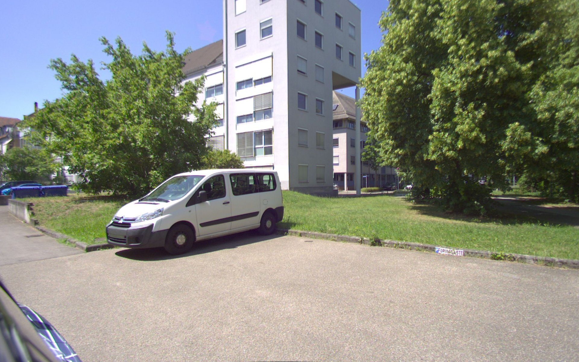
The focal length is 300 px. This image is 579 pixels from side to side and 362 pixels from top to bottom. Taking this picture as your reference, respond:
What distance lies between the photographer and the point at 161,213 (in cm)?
613

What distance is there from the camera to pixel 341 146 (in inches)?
2041

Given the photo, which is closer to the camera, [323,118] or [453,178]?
[453,178]

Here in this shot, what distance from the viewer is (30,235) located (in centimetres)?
818

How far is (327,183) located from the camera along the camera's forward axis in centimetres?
2909

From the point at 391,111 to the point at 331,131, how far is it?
17.8 m

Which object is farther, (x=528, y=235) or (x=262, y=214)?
(x=262, y=214)

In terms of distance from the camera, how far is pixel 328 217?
33.5 ft

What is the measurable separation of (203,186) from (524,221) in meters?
8.97

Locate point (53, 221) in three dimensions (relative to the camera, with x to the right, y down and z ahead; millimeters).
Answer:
(-7742, 1360, 10046)

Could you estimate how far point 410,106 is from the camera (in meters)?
11.7

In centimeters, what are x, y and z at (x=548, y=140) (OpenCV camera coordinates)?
(787, -115, 896)

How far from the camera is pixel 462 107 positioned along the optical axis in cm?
950

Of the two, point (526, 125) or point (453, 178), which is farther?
point (453, 178)

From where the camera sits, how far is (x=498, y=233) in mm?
6632

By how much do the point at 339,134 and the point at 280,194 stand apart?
44.5 m

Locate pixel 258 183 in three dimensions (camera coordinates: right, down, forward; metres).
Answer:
(-0.75, 0.09, 8.60)

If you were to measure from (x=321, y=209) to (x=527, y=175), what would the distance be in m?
25.4

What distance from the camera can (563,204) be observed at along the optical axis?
588 inches

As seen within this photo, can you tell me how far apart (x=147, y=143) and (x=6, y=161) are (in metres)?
53.1

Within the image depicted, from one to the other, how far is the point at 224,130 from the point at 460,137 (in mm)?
22826

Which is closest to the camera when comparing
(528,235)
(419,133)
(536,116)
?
(528,235)

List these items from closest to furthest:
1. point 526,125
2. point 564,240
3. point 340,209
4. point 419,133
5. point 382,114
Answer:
point 564,240 < point 526,125 < point 419,133 < point 382,114 < point 340,209
